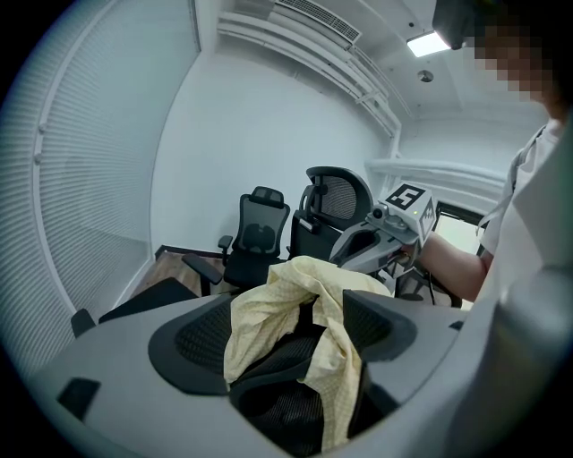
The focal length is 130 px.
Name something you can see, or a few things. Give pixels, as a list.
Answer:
- long ventilation grille (319, 19)
- flat ceiling light panel (428, 41)

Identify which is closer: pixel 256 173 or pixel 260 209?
pixel 260 209

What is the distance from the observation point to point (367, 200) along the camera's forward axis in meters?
0.327

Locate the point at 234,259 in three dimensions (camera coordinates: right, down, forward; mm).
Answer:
(-461, 275, 1106)

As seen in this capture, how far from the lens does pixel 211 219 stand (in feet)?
4.856

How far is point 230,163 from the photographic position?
1.346 metres

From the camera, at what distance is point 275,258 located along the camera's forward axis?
137.2 cm

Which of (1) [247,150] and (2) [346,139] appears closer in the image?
(1) [247,150]

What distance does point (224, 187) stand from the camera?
1412 millimetres

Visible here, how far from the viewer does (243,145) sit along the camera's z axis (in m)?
1.328

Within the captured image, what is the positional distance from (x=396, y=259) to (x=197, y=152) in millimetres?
1692

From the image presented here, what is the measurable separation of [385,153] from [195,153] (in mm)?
3149

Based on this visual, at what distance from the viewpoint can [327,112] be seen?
1.540 m

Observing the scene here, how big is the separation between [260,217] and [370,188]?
7.093ft

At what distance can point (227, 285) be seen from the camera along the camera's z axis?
1.246 metres

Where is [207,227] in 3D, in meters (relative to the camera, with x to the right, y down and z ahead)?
(-0.968, -0.006, 1.492)

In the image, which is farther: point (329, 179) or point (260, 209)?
point (260, 209)

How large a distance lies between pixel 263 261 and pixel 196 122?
1.599 meters
